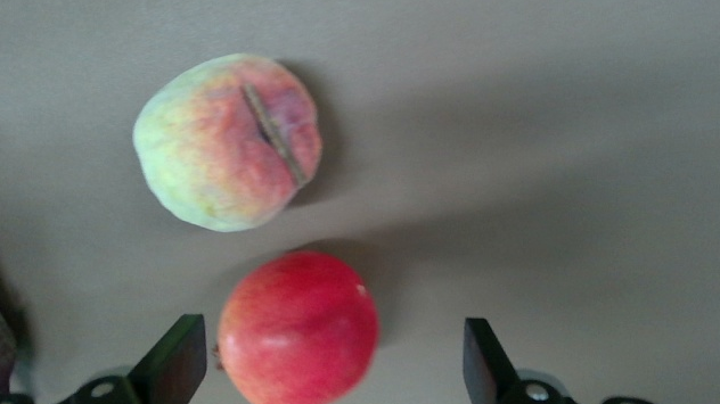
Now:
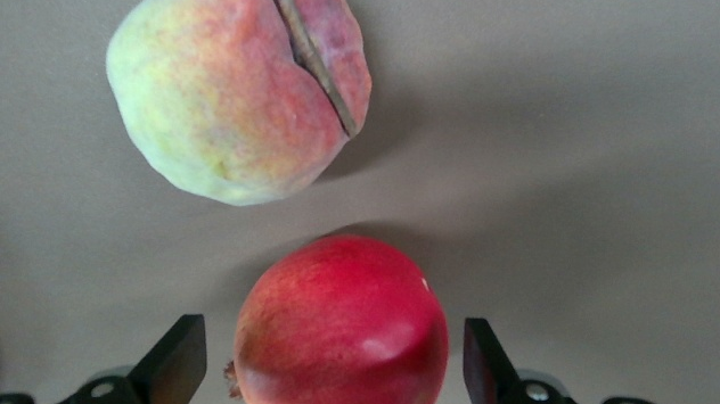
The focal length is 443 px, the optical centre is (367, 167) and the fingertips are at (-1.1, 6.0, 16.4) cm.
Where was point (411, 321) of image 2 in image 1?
[346, 314]
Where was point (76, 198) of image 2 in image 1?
[102, 217]
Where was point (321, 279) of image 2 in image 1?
[281, 284]
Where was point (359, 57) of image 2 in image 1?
[311, 126]
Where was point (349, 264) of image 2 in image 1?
[302, 273]
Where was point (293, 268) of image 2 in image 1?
[261, 275]
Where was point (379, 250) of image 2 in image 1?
[327, 263]
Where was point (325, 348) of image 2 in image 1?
[281, 333]
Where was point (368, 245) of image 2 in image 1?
[318, 259]
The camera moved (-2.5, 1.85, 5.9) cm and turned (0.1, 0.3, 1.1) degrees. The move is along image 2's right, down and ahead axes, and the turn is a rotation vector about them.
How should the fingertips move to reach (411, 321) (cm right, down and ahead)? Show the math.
Match in image 1: (346, 314)
Lens distortion: small
Without the rotation = (346, 314) rotated by (-0.1, -0.3, -1.1) degrees = (346, 315)
Disparity in x = 346 - 411 = -65 px
Pixels from centre = 346 - 367 = -21 px
Depth = (focal length · move right - pixels from centre · move ahead) / disparity = (443 · (-2.5) - (-21) · 5.9) / (-65) = (-1107.5 - (-123.9)) / (-65) = -983.6 / (-65) = 15.1 cm
Right of the camera = (x - centre x) · depth / focal length = (411 - 367) · 15.1 / 443 = 1.5 cm
Down from the camera = (y - centre y) · depth / focal length = (321 - 167) · 15.1 / 443 = 5.2 cm
Offset = (right, down, depth) - fingertips = (1.5, 5.2, 15.1) - (-1.1, 6.0, 16.4) = (2.6, -0.8, -1.3) cm
Between the fingers? maybe
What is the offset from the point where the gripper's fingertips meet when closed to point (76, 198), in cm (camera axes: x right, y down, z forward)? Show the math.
Match in image 1: (102, 217)
Lens distortion: small
Without the rotation = (102, 217) rotated by (-0.1, -0.3, -1.1) degrees = (100, 223)
Disparity in y = 223 - 198 = 25 px
Pixels from centre = 223 - 167 = 56 px
Depth = (focal length · move down - pixels from centre · move ahead) / disparity = (443 · 1.85 - 56 · 5.9) / 25 = (819.55 - 330.4) / 25 = 489.15 / 25 = 19.6 cm
Right of the camera = (x - centre x) · depth / focal length = (76 - 367) · 19.6 / 443 = -12.9 cm
Down from the camera = (y - centre y) · depth / focal length = (198 - 167) · 19.6 / 443 = 1.4 cm
Offset = (right, down, depth) - fingertips = (-12.9, 1.4, 19.6) - (-1.1, 6.0, 16.4) = (-11.8, -4.6, 3.2) cm
Between the fingers? no
